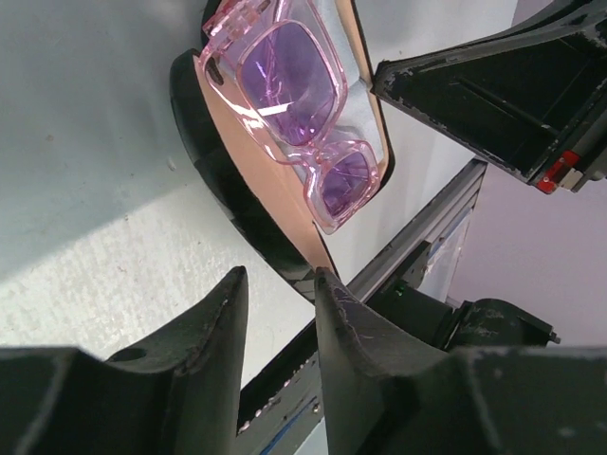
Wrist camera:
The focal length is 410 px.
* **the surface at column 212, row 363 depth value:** 7.1 centimetres
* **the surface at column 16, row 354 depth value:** 3.3 centimetres
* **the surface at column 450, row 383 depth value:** 3.5 centimetres
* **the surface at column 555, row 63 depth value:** 18.0 centimetres
